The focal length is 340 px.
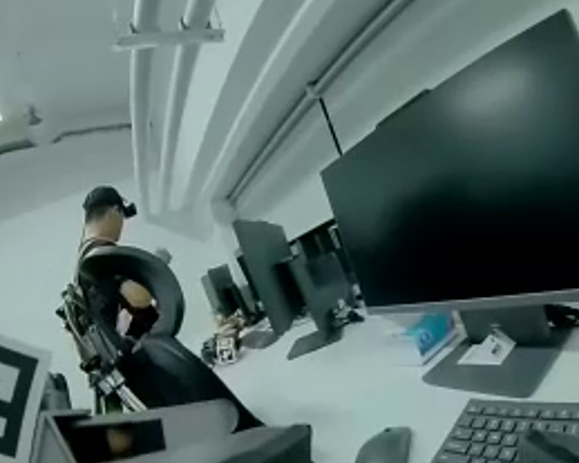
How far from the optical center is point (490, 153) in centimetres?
36.0

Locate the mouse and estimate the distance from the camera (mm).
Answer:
(381,455), 348 mm

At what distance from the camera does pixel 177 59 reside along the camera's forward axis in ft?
4.962

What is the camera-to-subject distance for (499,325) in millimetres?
473

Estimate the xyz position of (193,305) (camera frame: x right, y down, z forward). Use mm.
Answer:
(-962, 702, 3431)

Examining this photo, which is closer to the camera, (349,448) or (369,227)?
(349,448)

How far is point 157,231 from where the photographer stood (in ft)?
11.713

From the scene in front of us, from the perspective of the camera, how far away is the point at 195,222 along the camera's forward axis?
370.9 centimetres

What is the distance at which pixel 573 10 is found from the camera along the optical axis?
566 mm

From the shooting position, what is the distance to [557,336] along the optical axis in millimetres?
400

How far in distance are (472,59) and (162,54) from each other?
2.429 metres

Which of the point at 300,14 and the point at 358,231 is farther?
the point at 300,14

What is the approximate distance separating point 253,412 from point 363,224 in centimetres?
51.1

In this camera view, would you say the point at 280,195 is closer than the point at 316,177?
No

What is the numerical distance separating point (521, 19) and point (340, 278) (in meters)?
1.089

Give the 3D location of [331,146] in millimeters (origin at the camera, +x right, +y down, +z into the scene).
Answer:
(192, -412, 1639)

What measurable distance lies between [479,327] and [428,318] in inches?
4.93

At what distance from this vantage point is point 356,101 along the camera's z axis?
4.583 feet
